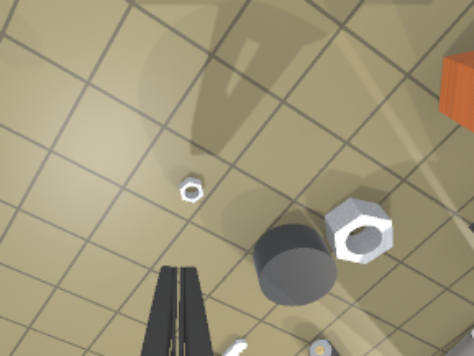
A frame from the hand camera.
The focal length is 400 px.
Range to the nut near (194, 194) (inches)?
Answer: 7.2 inches.
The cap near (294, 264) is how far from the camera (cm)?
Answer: 19.2 centimetres.
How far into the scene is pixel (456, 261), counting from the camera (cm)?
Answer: 23.0 centimetres.
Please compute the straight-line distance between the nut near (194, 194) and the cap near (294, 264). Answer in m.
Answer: 0.056 metres.
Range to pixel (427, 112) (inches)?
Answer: 7.2 inches.
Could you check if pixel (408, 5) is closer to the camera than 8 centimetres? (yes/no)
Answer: No.
